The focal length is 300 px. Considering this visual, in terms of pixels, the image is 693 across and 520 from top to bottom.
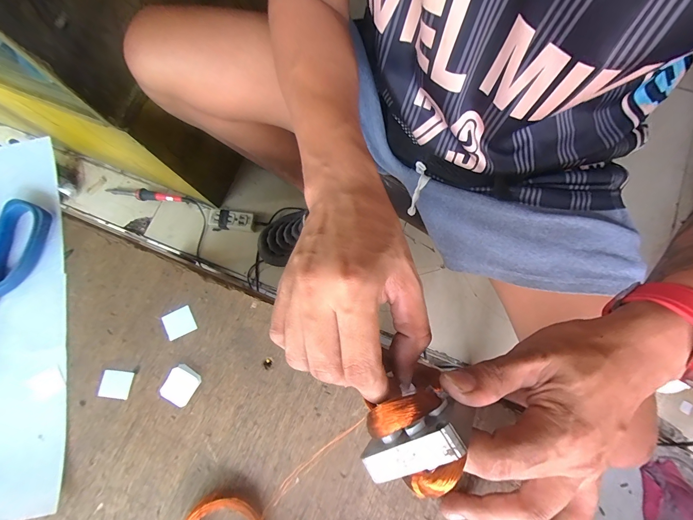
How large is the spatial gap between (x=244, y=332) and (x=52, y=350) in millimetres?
147

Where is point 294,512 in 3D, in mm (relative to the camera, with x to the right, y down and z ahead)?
(-35, 170, 205)

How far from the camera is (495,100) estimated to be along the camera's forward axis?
0.258m

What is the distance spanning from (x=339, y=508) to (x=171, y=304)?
190mm

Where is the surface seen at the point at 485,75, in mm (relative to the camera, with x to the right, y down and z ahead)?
(116, -153, 253)

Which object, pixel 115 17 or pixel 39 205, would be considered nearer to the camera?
pixel 39 205

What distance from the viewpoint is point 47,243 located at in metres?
0.245

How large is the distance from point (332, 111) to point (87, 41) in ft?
1.189

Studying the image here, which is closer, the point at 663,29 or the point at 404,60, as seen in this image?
the point at 663,29

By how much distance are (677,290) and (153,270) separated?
0.373 metres

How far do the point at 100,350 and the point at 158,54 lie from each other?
1.034 ft

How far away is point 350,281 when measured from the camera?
15.3 centimetres

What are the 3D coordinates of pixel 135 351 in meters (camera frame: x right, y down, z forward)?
(-0.160, 0.069, 0.231)

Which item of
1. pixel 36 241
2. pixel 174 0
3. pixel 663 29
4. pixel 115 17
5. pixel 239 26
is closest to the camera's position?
pixel 663 29

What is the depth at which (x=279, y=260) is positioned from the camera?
69.4 cm

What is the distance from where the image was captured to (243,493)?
208 mm

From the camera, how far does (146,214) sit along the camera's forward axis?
795 millimetres

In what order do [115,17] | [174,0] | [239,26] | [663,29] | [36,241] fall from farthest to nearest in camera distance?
[174,0] → [115,17] → [239,26] → [36,241] → [663,29]

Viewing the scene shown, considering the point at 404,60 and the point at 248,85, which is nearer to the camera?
the point at 404,60

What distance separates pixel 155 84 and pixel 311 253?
0.346 meters

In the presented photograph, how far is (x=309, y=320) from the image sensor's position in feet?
0.533

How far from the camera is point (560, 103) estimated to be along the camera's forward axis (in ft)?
0.759

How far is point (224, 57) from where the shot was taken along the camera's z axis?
1.164ft
